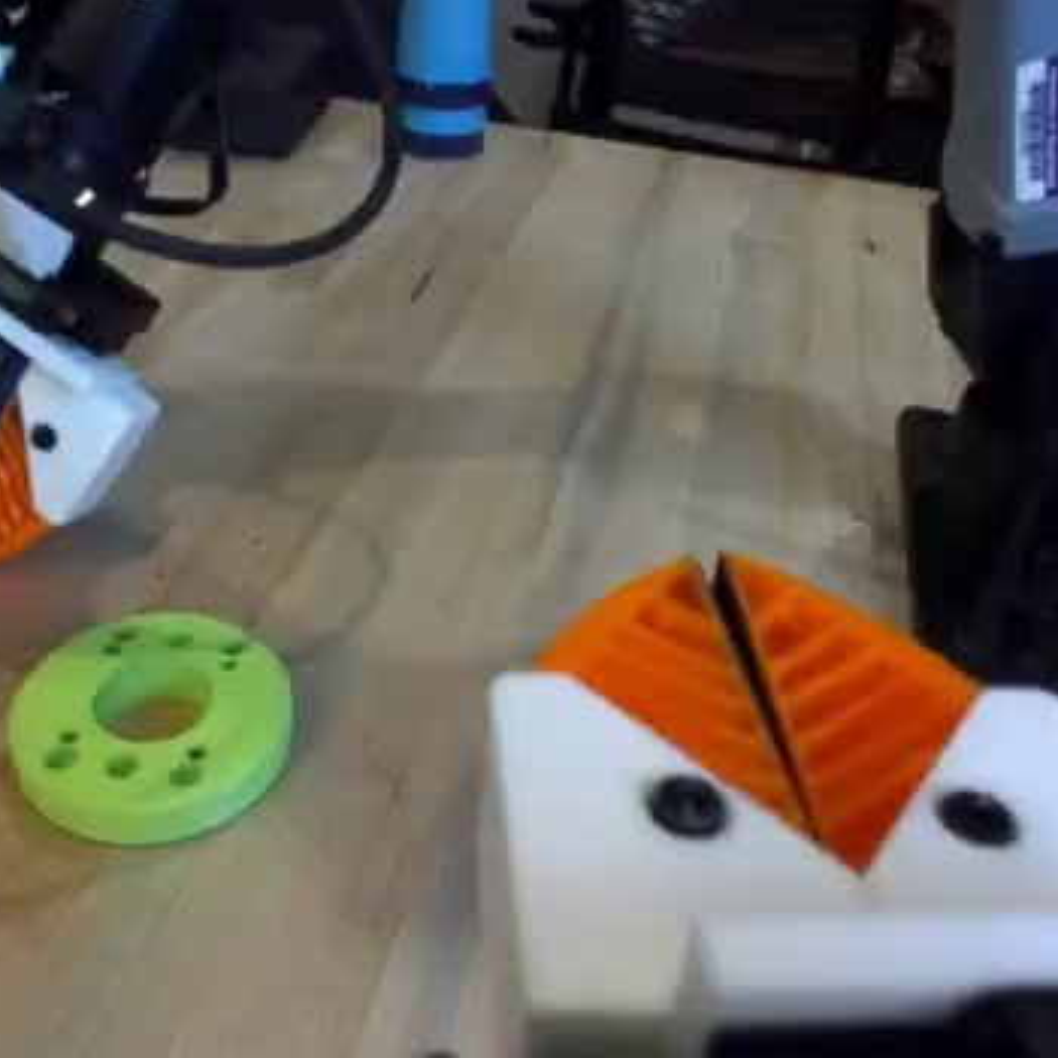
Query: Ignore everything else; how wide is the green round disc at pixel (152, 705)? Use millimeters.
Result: Probably around 88 millimeters.
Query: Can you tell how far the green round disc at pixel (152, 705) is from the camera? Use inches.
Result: The depth is 14.7 inches.
